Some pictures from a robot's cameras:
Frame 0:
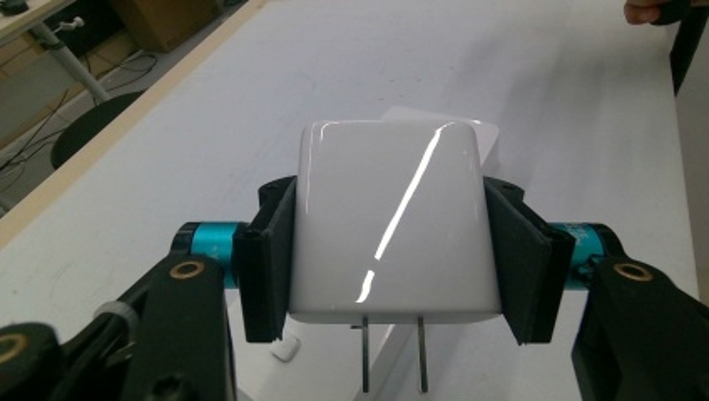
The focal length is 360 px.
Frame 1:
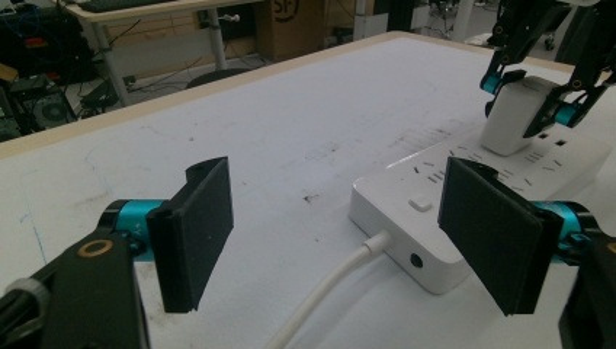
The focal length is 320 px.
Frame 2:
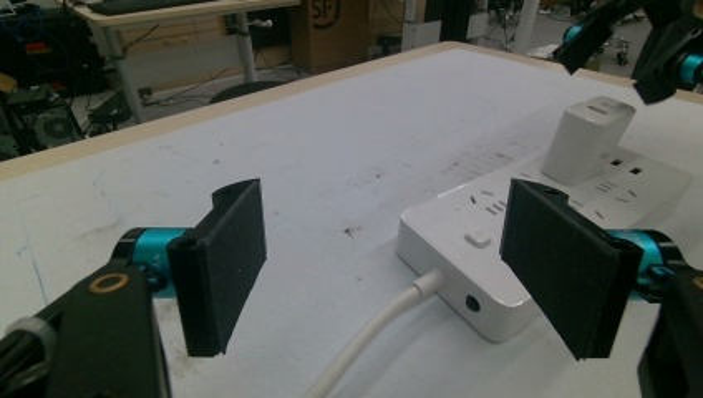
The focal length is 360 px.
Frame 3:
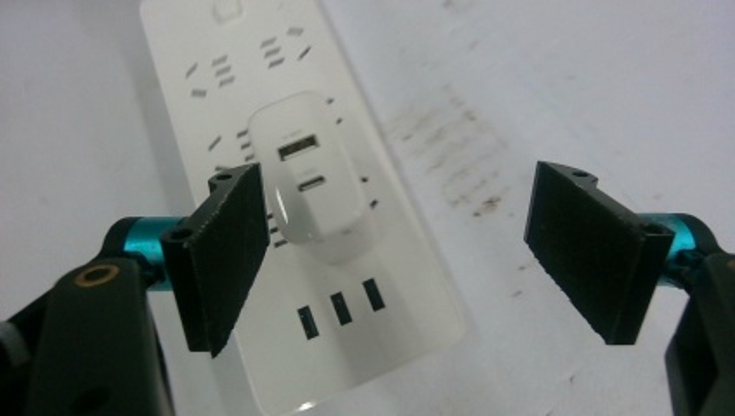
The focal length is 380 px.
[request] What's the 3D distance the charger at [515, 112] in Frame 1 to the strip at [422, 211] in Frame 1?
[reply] ~113 mm
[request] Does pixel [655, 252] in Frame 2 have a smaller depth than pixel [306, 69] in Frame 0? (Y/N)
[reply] Y
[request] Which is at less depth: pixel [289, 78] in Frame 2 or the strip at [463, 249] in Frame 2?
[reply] The strip at [463, 249] in Frame 2
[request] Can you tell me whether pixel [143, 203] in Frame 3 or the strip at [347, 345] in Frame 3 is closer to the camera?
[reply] The strip at [347, 345] in Frame 3
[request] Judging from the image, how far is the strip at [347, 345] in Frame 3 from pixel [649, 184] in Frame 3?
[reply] ~169 mm
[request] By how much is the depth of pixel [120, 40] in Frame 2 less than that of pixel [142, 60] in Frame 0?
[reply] 860 mm
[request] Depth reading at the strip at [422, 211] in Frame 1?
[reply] ~202 mm
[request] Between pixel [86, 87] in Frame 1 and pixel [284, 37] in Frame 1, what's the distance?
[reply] ~1512 mm
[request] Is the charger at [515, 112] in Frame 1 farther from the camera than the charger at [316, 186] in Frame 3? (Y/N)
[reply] Y
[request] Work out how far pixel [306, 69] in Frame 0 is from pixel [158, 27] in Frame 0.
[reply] ~2341 mm
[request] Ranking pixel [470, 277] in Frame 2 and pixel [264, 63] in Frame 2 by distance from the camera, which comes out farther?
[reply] Pixel [264, 63] in Frame 2
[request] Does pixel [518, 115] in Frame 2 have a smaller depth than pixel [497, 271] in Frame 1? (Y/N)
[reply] N
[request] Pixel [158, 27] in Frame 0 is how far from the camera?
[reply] ~2221 mm
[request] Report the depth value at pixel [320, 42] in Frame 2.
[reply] ~2556 mm
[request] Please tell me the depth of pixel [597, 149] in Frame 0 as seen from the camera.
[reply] ~251 mm
